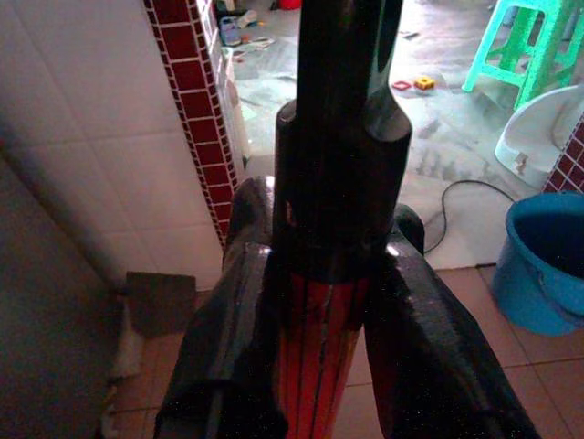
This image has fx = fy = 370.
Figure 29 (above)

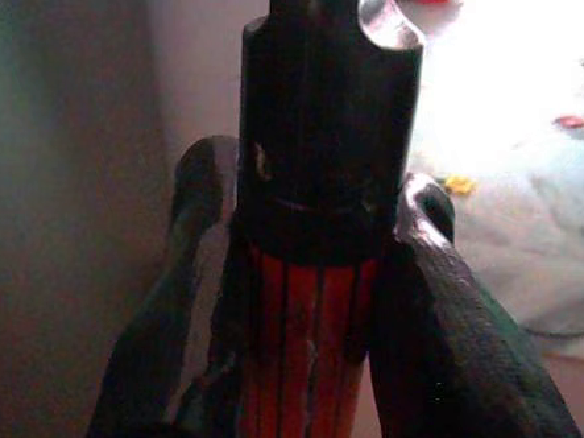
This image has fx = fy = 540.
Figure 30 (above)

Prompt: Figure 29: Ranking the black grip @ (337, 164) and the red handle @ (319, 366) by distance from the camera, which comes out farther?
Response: red handle

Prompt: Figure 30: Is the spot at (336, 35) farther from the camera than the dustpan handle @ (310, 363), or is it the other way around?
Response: dustpan handle @ (310, 363)

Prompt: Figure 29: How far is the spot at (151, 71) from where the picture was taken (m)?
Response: 0.579

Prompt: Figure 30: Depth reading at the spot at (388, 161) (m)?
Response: 0.069

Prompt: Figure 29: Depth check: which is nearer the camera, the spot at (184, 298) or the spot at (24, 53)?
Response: spot at (24, 53)

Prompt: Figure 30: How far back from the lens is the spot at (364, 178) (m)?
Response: 0.068

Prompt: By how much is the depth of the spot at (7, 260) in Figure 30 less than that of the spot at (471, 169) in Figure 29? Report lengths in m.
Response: 0.733

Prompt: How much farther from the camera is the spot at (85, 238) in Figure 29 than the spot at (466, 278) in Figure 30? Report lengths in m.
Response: 0.769

